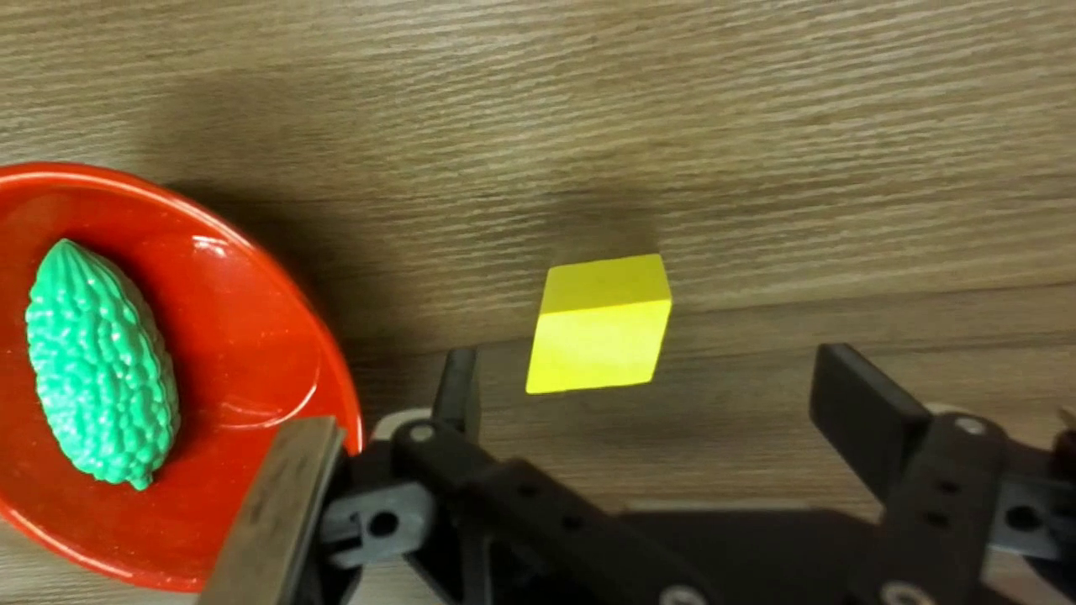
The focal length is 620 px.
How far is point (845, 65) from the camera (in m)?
0.182
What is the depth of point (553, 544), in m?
0.081
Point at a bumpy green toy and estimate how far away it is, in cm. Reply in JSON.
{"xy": [100, 370], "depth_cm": 21.1}
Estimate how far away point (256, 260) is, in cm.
17.3
